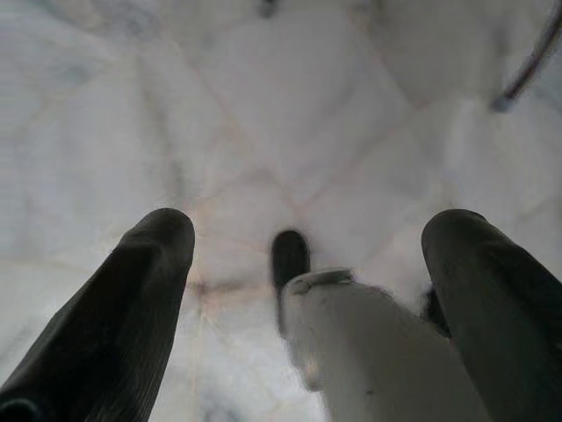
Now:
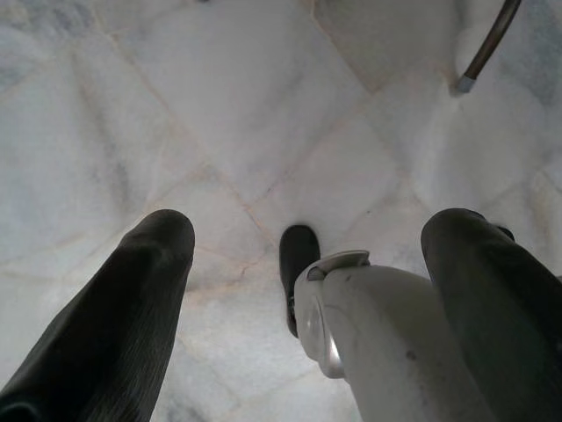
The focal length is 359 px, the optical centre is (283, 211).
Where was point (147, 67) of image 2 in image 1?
[209, 73]
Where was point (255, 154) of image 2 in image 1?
[306, 159]
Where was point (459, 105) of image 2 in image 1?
[497, 123]
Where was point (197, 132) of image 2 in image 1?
[252, 136]
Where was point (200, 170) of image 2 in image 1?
[253, 172]
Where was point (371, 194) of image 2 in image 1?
[413, 203]
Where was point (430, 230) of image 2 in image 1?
on the gripper
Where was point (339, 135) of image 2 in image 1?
[385, 146]
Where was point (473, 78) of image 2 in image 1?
[512, 98]
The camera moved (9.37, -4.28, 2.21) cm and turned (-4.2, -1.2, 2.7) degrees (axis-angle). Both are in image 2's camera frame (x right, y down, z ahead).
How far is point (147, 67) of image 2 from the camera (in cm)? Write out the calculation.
Match in image 1: (209, 73)
Lens distortion: small
Without the rotation = (209, 73) rotated by (4.2, 1.2, -2.7) degrees = (207, 46)
Shift in x = 207 - 147 = 60 px
Pixels from centre = 207 - 283 = -76 px
Depth = (focal length · move right - pixels from centre · move ahead) / shift = (359 · 9.37 - (-76) · 2.21) / 60 = (3363.83 - (-167.96)) / 60 = 3531.79 / 60 = 58.9 cm
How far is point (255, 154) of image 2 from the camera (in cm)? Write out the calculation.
Match in image 1: (306, 159)
Lens distortion: small
Without the rotation = (306, 159) rotated by (4.2, 1.2, -2.7) degrees = (311, 130)
Shift in x = 311 - 255 = 56 px
Pixels from centre = 311 - 283 = 28 px
Depth = (focal length · move right - pixels from centre · move ahead) / shift = (359 · 9.37 - 28 · 2.21) / 56 = (3363.83 - 61.88) / 56 = 3301.95 / 56 = 59.0 cm
